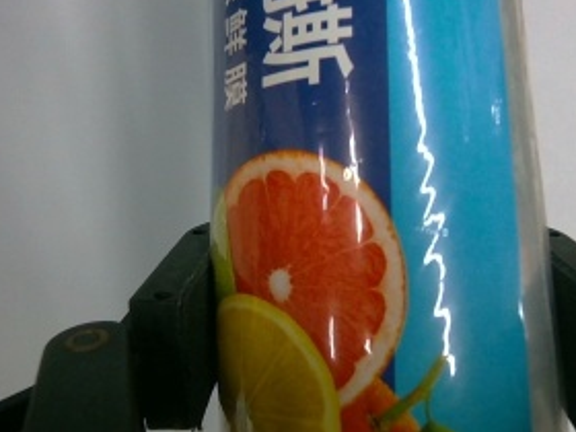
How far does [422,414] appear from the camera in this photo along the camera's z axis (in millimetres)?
59

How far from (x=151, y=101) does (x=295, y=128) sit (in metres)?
0.16

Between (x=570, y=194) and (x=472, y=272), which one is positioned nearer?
(x=472, y=272)

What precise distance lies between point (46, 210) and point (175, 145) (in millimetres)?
61

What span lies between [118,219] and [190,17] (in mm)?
101

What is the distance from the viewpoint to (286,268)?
2.60 inches

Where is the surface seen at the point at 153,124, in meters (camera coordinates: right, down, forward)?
(-0.061, -0.042, 0.212)

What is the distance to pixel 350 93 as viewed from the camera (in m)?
0.07

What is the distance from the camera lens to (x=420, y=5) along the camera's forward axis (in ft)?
0.21

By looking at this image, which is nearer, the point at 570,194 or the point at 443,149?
the point at 443,149

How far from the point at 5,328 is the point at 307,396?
0.577 feet

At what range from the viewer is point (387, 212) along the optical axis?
0.06 metres

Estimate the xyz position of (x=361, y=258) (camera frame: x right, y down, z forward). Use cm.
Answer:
(1.1, 0.6, 6.3)

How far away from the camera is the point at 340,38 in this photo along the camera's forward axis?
0.07 m

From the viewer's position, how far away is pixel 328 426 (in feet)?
0.20

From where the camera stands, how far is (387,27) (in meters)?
0.07

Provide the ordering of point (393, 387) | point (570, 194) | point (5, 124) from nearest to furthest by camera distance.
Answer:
point (393, 387) → point (5, 124) → point (570, 194)

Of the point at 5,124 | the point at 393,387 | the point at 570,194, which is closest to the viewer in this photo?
the point at 393,387

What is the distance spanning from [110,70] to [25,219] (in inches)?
2.88

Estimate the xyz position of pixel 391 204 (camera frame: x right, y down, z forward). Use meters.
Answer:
(0.015, -0.002, 0.063)

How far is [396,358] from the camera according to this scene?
60 mm

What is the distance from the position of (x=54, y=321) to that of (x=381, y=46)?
187mm
